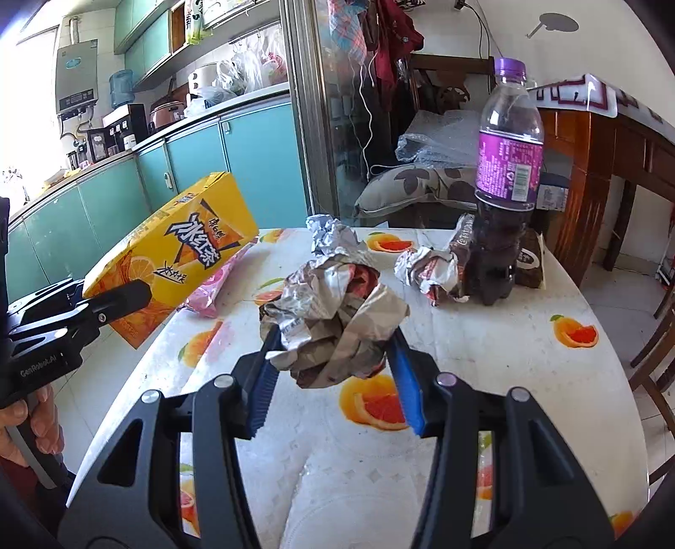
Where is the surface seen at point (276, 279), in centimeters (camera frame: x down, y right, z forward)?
(1.9, -7.9, 33.6)

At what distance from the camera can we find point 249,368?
3.40 inches

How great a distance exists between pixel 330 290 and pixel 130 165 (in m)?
1.738

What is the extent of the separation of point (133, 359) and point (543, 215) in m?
1.701

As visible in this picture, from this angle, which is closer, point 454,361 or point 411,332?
point 454,361

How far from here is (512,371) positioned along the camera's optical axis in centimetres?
17.9

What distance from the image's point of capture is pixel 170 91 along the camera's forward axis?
1.354m

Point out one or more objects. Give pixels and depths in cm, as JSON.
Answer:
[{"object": "table", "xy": [485, 380], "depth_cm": 18.0}, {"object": "dark packet", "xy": [530, 262], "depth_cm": 26.3}, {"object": "purple-label bottle", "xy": [504, 190], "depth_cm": 18.5}, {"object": "carton", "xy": [182, 249], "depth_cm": 14.7}, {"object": "foil ball", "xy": [331, 237], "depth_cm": 30.9}, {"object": "crumpled silver wrapper wad", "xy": [333, 313], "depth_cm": 10.1}]

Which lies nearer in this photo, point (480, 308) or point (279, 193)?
point (480, 308)

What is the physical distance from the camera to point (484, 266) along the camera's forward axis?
0.787 feet

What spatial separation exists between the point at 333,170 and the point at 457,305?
16.75 inches

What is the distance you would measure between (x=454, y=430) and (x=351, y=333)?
0.055 m

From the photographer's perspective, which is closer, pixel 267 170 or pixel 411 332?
pixel 411 332

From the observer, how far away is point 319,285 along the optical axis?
0.367 feet

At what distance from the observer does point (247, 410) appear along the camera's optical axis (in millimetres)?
68

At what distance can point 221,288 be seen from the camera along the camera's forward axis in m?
0.328

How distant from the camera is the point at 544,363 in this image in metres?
0.174

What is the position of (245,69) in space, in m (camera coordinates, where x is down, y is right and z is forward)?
(-0.924, -0.429, 0.916)
